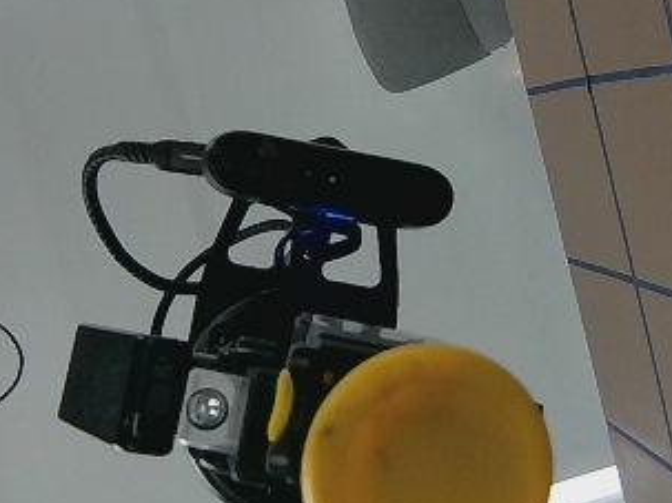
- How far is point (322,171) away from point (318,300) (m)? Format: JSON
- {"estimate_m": 0.047}
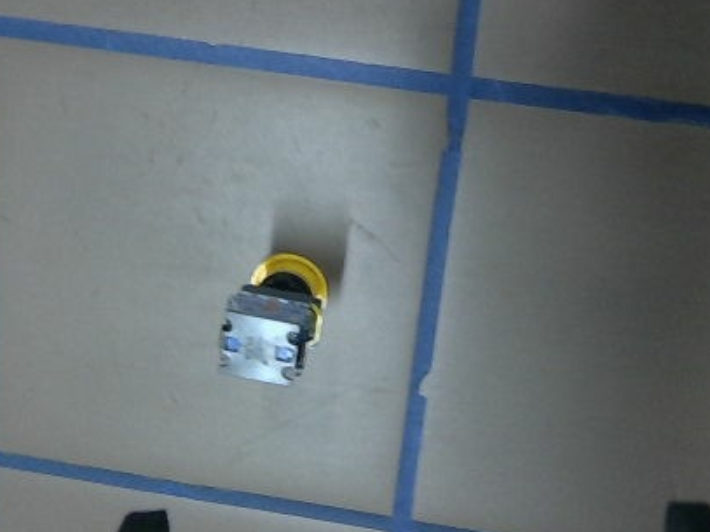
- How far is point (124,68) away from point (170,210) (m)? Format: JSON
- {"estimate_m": 0.073}
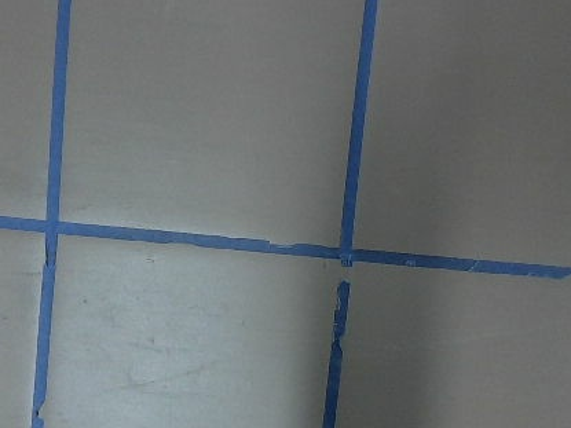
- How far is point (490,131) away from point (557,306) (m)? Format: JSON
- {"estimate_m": 0.153}
